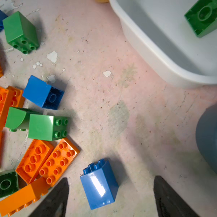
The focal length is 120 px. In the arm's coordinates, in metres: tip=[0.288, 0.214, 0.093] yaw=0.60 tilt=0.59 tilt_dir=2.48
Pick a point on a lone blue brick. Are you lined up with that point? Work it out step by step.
Lone blue brick: pixel (99, 185)
Spot straight below the gripper: (119, 156)
Gap right in the picture ~ -0.021 m
Gap up in the picture ~ -0.026 m
Picture right, in the arm's axes = (cos(yaw), sin(yaw)) = (cos(0.60), sin(0.60)) = (0.825, 0.565)
Picture up, in the arm's axes = (-sin(yaw), cos(yaw)) = (-0.565, 0.825)
Move = gap right * picture right + gap up * picture up = -0.021 * (0.825, 0.565) + (-0.026) * (-0.565, 0.825) = (-0.003, -0.033) m
New position = tip + move = (0.288, 0.214) + (-0.003, -0.033) = (0.285, 0.181) m
Distance to move = sqrt((-0.003)**2 + (-0.033)**2) = 0.033 m
Lined up (within 0.02 m)? 0.033 >= 0.02, so no
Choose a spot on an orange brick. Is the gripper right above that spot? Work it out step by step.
Orange brick: pixel (23, 197)
Spot straight below the gripper: (119, 156)
Gap right in the picture ~ -0.130 m
Gap up in the picture ~ -0.050 m
Picture right, in the arm's axes = (cos(yaw), sin(yaw)) = (cos(0.60), sin(0.60)) = (0.825, 0.565)
Picture up, in the arm's axes = (-sin(yaw), cos(yaw)) = (-0.565, 0.825)
Move = gap right * picture right + gap up * picture up = -0.130 * (0.825, 0.565) + (-0.050) * (-0.565, 0.825) = (-0.079, -0.115) m
New position = tip + move = (0.288, 0.214) + (-0.079, -0.115) = (0.209, 0.099) m
Distance to move = sqrt((-0.079)**2 + (-0.115)**2) = 0.140 m
Lined up (within 0.02 m)? 0.140 >= 0.02, so no
